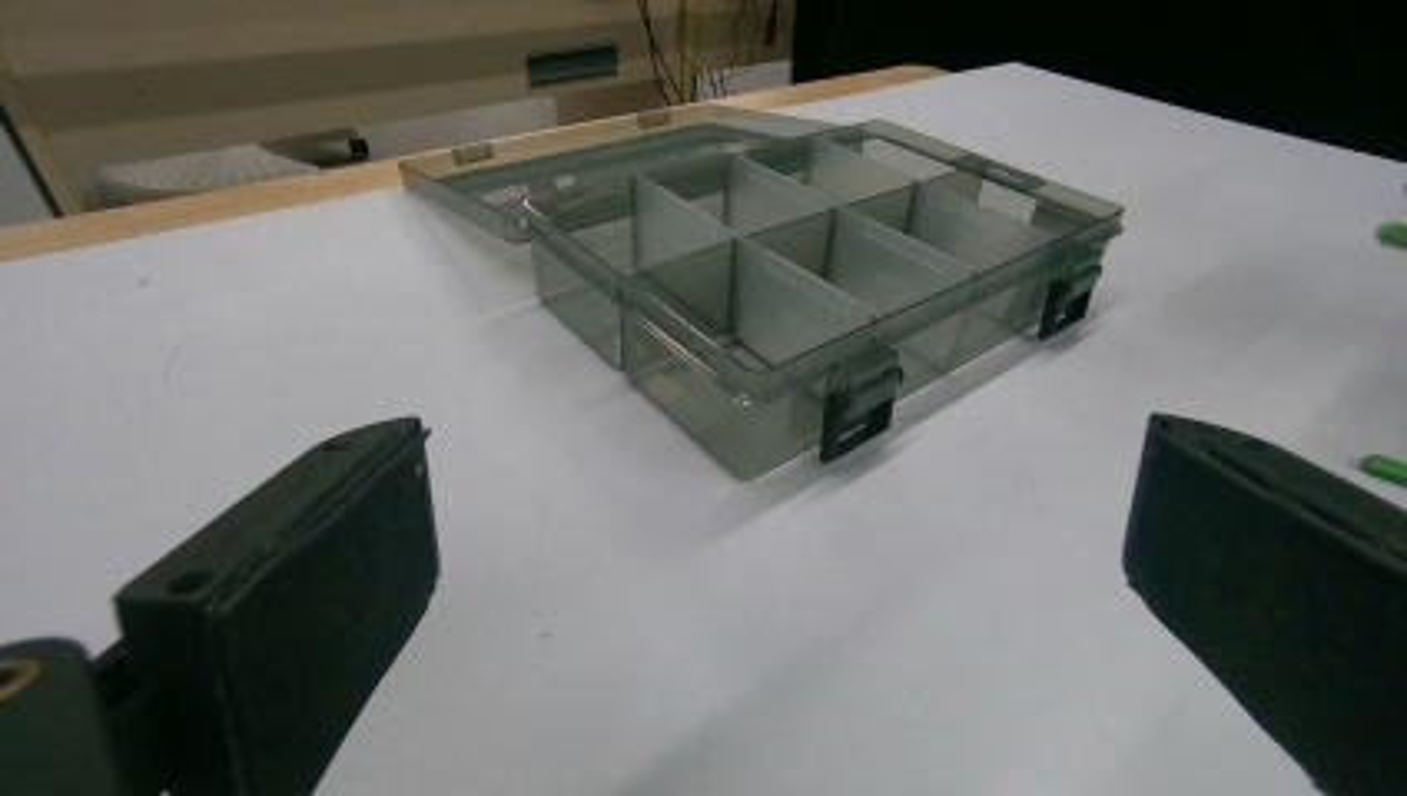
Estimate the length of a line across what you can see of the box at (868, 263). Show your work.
True size ≈ 21.1 cm
Endpoints: (566, 322), (1120, 215)
Size in the image = √((1120 - 566)² + (322 - 215)²) = 564 px
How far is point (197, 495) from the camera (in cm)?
19.7
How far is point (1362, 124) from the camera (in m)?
0.663
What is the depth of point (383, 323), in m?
0.267
